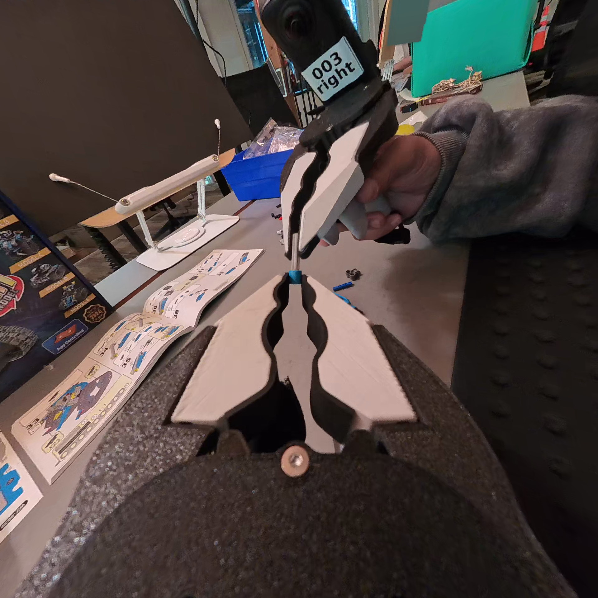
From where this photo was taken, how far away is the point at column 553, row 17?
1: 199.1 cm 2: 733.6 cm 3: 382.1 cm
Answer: 1
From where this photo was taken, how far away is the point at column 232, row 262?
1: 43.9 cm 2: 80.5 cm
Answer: 1
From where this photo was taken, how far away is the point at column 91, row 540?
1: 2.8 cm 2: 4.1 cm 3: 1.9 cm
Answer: 2
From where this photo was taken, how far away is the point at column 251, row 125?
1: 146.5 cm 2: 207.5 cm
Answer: 1
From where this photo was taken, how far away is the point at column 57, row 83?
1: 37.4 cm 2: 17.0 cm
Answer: 1
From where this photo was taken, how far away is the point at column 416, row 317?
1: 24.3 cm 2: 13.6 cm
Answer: 1
